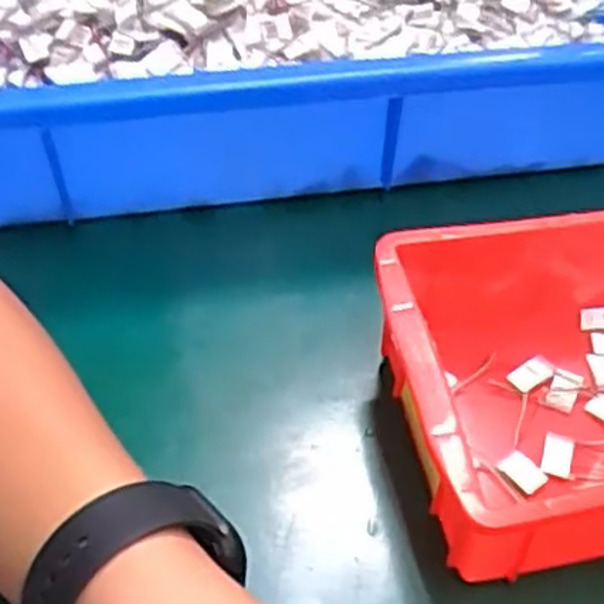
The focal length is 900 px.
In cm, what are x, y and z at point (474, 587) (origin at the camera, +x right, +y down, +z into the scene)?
(6.4, 10.6, 31.8)

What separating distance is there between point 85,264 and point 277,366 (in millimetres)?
99

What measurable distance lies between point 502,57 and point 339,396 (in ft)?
0.526

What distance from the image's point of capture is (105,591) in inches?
9.50

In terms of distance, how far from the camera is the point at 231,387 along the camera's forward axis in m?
0.378

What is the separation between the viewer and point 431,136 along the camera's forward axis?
422 millimetres

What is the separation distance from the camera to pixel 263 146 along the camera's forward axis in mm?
406

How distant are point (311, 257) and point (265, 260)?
21 millimetres

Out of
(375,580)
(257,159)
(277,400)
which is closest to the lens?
(375,580)

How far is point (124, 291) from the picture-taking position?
404 mm

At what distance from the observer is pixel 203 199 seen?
17.05 inches

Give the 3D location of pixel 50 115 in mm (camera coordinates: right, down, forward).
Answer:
(-94, -68, 371)

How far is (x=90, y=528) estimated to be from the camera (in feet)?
0.845

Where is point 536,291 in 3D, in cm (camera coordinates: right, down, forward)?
(10.5, -0.4, 39.7)

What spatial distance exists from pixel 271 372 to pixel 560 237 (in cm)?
14.2

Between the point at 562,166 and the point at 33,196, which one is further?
the point at 562,166

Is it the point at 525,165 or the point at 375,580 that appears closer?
the point at 375,580

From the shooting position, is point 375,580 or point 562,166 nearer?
point 375,580

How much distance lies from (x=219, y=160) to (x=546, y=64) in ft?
0.479

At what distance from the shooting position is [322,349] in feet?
1.275

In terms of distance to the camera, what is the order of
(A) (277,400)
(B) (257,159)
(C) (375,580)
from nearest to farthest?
(C) (375,580) < (A) (277,400) < (B) (257,159)

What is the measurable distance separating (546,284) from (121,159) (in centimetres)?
19.0

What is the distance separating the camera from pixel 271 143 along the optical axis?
40.6cm
